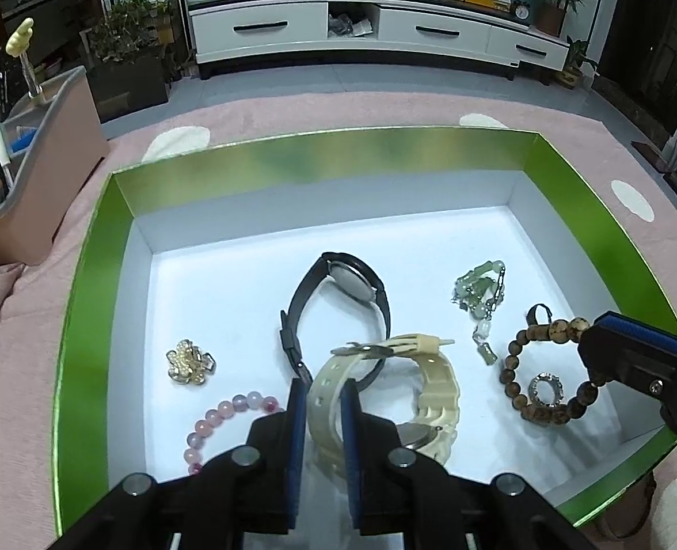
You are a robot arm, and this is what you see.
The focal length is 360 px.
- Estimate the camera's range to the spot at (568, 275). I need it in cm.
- 20.2 cm
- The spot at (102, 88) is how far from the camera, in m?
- 1.112 m
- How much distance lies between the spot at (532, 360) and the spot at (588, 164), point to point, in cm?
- 29.9 cm
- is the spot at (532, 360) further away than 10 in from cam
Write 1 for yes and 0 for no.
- 0
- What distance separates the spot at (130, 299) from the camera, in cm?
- 16.9 cm
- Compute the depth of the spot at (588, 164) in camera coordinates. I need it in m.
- 0.330 m
